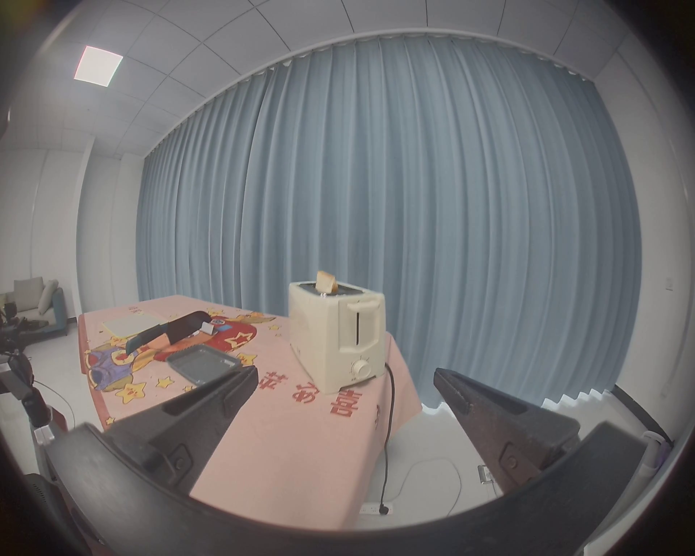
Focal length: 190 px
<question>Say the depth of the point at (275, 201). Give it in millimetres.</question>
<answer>1204 mm</answer>
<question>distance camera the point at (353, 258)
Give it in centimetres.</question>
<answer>107.8 cm</answer>
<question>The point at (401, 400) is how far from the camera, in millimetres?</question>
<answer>426 mm</answer>
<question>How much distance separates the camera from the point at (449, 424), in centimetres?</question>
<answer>88.9 cm</answer>
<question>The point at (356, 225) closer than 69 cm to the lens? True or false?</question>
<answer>false</answer>
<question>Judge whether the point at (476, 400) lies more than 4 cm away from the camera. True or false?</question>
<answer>true</answer>
